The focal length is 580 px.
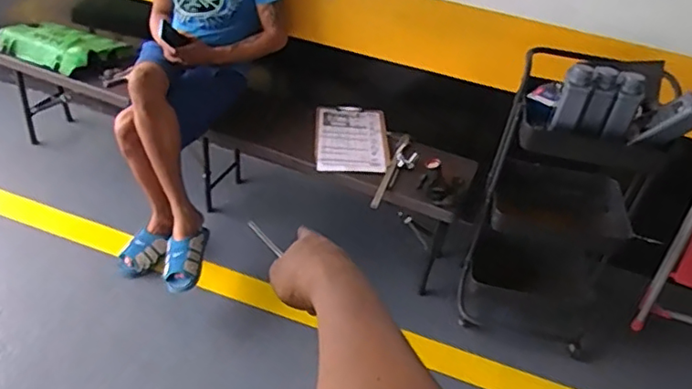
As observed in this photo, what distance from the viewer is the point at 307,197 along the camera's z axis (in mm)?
2084

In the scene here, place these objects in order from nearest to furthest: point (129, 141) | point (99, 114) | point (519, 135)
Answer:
1. point (519, 135)
2. point (129, 141)
3. point (99, 114)

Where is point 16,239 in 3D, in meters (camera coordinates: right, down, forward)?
(-1.031, 0.142, 1.825)

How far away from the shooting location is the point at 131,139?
159.2cm

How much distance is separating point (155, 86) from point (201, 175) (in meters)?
0.42

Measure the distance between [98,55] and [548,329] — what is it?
1644mm

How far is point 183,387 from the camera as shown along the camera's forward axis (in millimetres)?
1535

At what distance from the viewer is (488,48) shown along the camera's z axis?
1767 millimetres

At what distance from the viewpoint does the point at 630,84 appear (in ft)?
4.48

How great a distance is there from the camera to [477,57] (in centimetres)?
178.9

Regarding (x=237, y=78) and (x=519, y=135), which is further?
(x=237, y=78)

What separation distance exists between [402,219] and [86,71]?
1.12 metres

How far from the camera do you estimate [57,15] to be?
2277mm

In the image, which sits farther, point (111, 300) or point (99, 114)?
point (99, 114)

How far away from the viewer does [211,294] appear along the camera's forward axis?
5.556 feet

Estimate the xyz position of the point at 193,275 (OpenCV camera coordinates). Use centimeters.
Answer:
(-43.2, 22.9, 165.6)

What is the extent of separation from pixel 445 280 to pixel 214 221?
0.82m

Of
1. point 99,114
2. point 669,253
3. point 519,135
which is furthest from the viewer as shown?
point 99,114

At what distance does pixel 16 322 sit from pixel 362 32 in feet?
4.34

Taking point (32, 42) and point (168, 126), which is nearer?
point (168, 126)

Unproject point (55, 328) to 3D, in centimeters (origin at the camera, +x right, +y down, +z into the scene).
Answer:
(-82.2, 37.8, 164.9)

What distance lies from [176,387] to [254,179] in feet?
2.66

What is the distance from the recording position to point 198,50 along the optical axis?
167.1 cm
